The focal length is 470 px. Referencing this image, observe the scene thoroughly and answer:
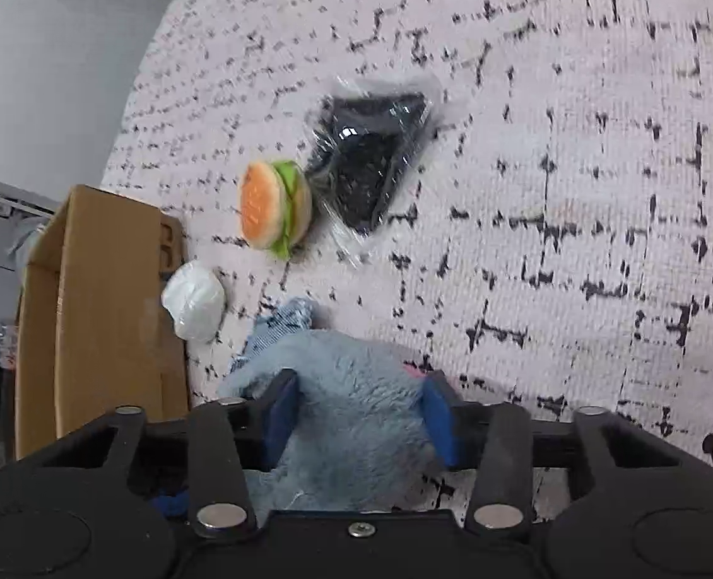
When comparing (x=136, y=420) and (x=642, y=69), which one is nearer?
(x=136, y=420)

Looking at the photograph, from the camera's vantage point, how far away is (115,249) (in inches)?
11.88

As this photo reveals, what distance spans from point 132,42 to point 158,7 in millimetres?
179

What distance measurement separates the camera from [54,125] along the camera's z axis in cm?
118.5

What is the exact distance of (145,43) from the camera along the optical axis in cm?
135.9

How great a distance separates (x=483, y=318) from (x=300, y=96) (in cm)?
19.3

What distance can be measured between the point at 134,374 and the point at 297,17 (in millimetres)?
282

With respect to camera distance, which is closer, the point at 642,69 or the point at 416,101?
the point at 642,69

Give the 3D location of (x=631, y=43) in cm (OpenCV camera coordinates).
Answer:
(11.0, -9.7, 14.6)

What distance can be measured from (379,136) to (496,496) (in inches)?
6.74

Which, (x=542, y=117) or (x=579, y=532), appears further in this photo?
(x=542, y=117)

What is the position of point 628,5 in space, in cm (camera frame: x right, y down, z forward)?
(11.4, -11.7, 14.5)

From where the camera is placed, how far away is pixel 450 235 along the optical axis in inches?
7.64

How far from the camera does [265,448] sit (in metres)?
0.095

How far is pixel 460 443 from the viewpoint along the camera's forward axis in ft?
0.319

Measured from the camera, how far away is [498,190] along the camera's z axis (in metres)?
0.180

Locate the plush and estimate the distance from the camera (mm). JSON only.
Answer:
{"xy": [354, 407], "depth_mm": 136}

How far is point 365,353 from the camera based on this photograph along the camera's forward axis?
0.483 feet
